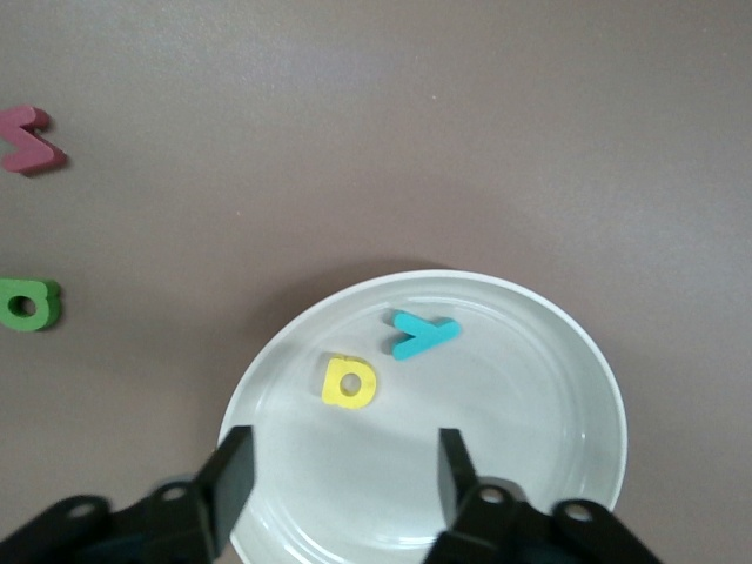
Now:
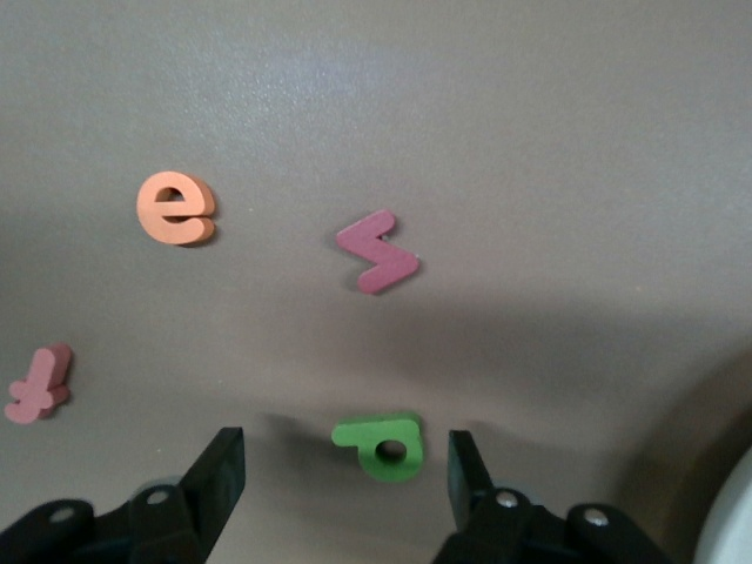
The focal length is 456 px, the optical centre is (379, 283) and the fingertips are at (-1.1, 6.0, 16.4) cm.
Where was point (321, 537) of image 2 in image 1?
out of view
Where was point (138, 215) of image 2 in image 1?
out of view
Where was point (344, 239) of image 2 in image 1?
out of view
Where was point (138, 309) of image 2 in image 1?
out of view
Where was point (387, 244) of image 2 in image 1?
[31, 135]
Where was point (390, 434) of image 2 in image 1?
[22, 291]
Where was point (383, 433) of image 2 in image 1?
[16, 290]
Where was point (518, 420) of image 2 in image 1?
[140, 297]
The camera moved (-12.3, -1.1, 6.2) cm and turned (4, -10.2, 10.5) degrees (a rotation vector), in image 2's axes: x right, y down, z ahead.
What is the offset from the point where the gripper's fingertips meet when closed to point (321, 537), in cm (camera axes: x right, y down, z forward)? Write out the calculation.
Same point in image 1: out of view, so can't triangulate
Depth ≈ 18.2 cm
Right of the camera = (x − centre x) × depth ÷ focal length = (321 − 379) × 18.2 ÷ 456 = -2.3 cm
Down from the camera = (y − centre y) × depth ÷ focal length = (537 − 283) × 18.2 ÷ 456 = 10.1 cm
Offset = (right, down, depth) − fingertips = (-2.3, 10.1, 18.2) − (-1.1, 6.0, 16.4) = (-1.2, 4.1, 1.8) cm
Between the fingers? no
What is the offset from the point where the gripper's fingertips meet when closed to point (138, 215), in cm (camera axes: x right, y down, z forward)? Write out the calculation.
Same point in image 1: out of view, so can't triangulate
Depth ≈ 16.1 cm
Right of the camera = (x − centre x) × depth ÷ focal length = (138 − 379) × 16.1 ÷ 456 = -8.5 cm
Down from the camera = (y − centre y) × depth ÷ focal length = (215 − 283) × 16.1 ÷ 456 = -2.4 cm
Offset = (right, down, depth) − fingertips = (-8.5, -2.4, 16.1) − (-1.1, 6.0, 16.4) = (-7.4, -8.4, -0.3) cm
Between the fingers? no
